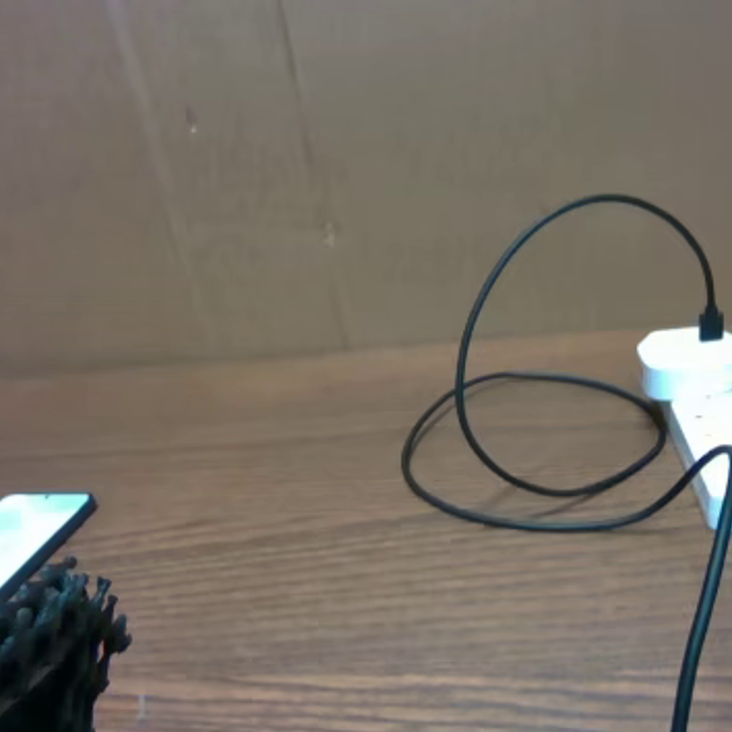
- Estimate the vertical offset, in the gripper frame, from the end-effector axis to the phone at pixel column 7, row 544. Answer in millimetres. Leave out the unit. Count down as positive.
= 206
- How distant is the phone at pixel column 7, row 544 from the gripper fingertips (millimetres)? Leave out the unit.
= 437
